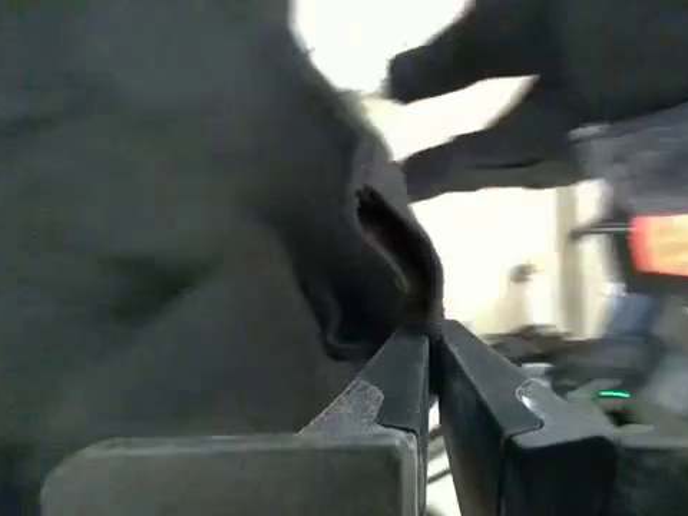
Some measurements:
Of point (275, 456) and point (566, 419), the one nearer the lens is point (275, 456).
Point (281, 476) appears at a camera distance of 3.6 cm.
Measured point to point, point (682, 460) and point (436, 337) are 6.2 cm apart.
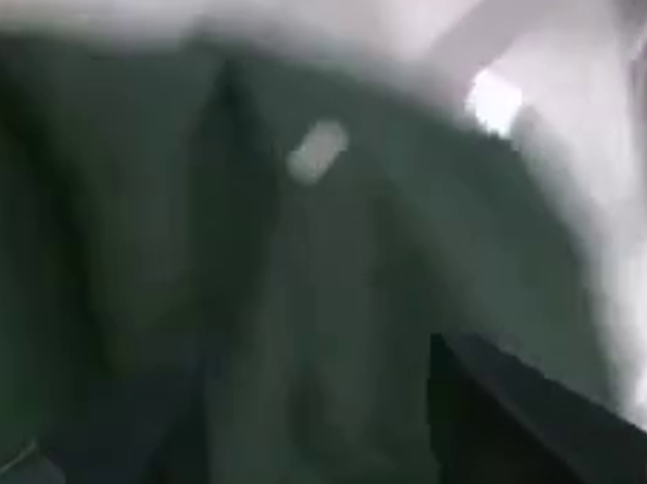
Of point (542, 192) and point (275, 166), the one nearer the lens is point (275, 166).
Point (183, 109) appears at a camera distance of 27.7 cm.
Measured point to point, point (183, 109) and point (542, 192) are 14.3 cm apart.
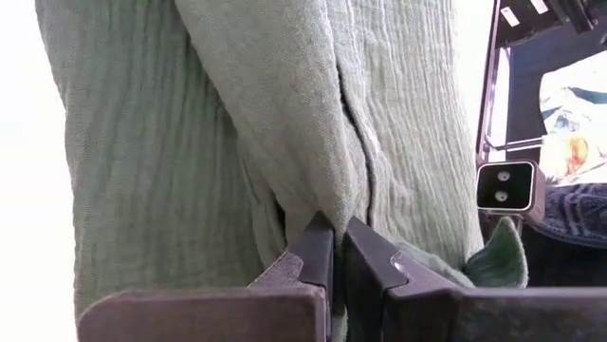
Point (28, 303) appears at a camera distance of 11.0 cm.
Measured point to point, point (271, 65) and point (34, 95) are 9.2 cm apart.
